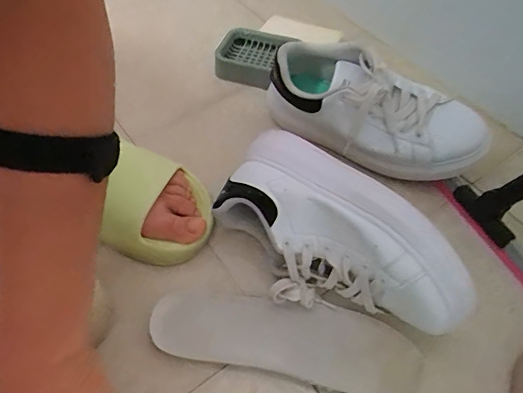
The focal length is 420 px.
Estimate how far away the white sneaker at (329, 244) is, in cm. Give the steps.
Edge pixels: (225, 182), (465, 317)
Physical size across the view ≈ 26.3 cm
Apparent size = √((465 − 225)² + (317 − 182)²) = 275 px
Distance = focal length × physical size / apparent size = 420 × 26.3 / 275 = 40.2 cm
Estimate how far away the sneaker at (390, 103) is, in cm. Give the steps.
Edge pixels: (276, 51), (487, 152)
Physical size across the view ≈ 27.6 cm
Apparent size = √((487 − 276)² + (152 − 51)²) = 234 px
Distance = focal length × physical size / apparent size = 420 × 27.6 / 234 = 49.5 cm
